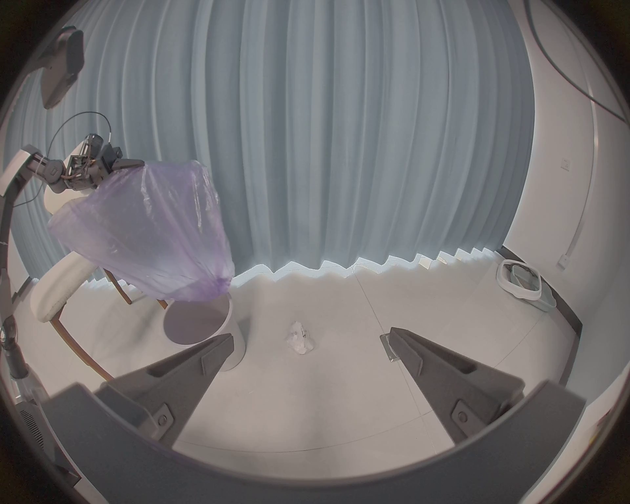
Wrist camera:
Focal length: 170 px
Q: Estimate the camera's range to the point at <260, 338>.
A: 0.603 m
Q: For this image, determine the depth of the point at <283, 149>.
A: 0.618 m
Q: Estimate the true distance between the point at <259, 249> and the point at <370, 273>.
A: 0.621 m
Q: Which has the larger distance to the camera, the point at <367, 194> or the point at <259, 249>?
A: the point at <259, 249>
